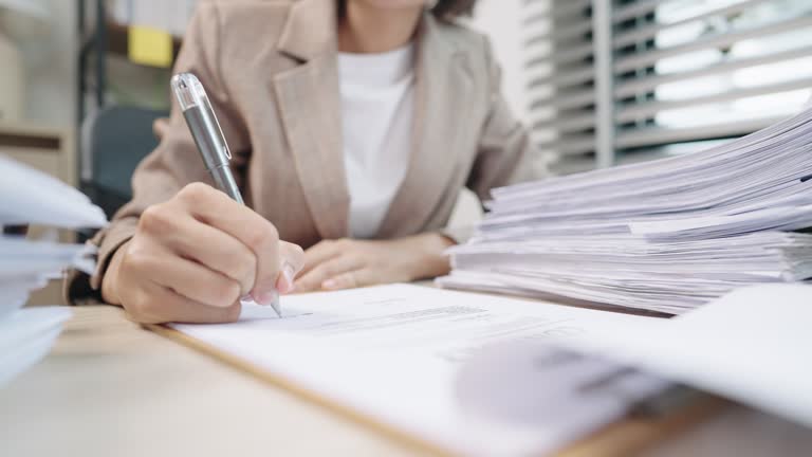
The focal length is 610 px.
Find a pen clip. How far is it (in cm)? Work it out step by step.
Pixel: (217, 125)
Opposite edges: (203, 93), (231, 159)
Size in the image = sqrt((231 - 203)^2 + (159 - 93)^2) = 72 px
Real size ≈ 4.1 cm
Distance from the camera = focal length * real size / size in the image = 610 * 4.1 / 72 = 34.7 cm
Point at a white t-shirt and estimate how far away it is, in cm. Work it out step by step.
Pixel: (376, 131)
Opposite edges: (368, 237), (383, 53)
Size in the image = sqrt((383 - 368)^2 + (237 - 53)^2) = 185 px
Real size ≈ 21.2 cm
Distance from the camera = focal length * real size / size in the image = 610 * 21.2 / 185 = 69.9 cm
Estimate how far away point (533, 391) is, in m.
0.187
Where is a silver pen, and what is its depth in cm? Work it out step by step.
Pixel: (207, 139)
Opposite edges: (182, 73), (281, 314)
Size in the image = sqrt((281 - 182)^2 + (314 - 73)^2) = 261 px
Real size ≈ 14.8 cm
Distance from the camera = focal length * real size / size in the image = 610 * 14.8 / 261 = 34.6 cm
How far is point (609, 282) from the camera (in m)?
0.353
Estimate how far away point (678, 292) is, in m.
0.331
